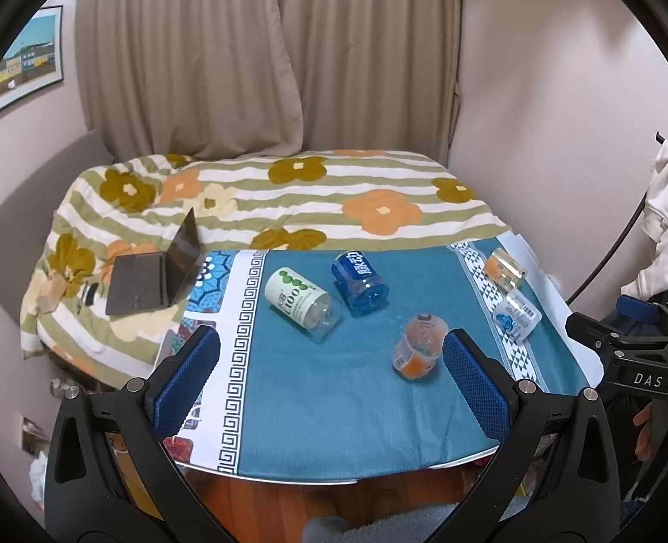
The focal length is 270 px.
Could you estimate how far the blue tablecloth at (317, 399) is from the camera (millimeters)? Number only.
317
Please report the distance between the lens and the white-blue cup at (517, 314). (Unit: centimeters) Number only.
34.4
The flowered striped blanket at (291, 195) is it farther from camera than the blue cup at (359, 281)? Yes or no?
yes
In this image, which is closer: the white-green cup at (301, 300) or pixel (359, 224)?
white-green cup at (301, 300)
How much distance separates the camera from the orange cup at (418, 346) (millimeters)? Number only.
284
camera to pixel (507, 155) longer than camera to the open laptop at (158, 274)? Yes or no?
yes
